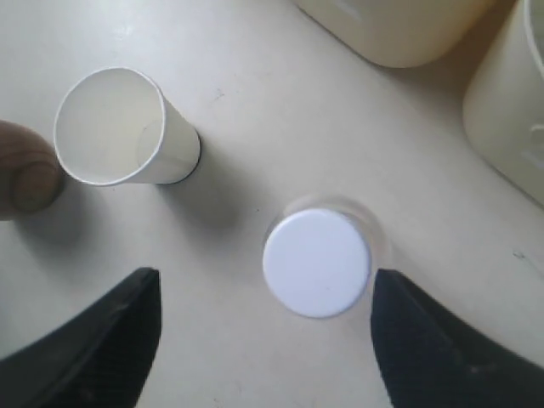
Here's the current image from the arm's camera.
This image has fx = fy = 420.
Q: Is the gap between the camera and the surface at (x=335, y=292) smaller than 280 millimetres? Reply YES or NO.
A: YES.
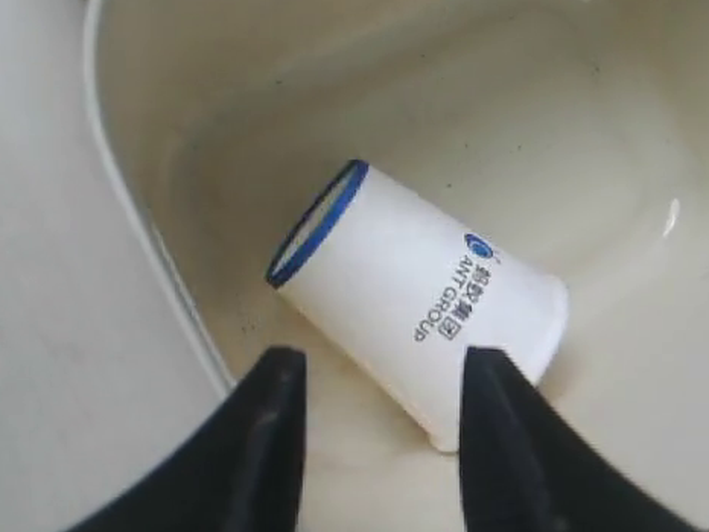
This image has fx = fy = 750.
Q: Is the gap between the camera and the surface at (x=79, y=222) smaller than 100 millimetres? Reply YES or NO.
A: NO.
